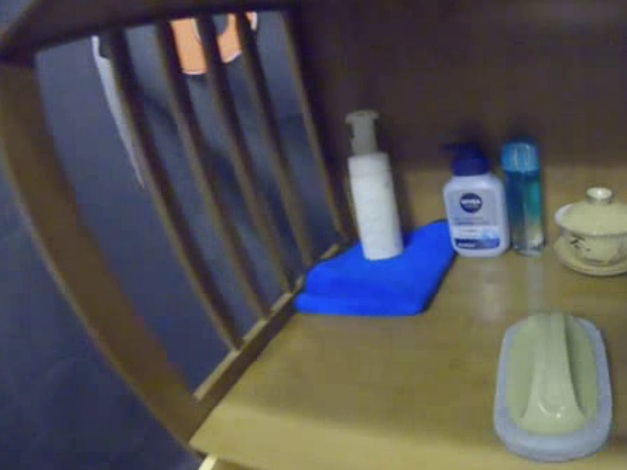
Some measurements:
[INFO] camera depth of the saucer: 355 millimetres
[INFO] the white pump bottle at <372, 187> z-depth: 470 millimetres
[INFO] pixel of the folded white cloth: no folded white cloth in view
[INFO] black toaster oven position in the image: black toaster oven not visible
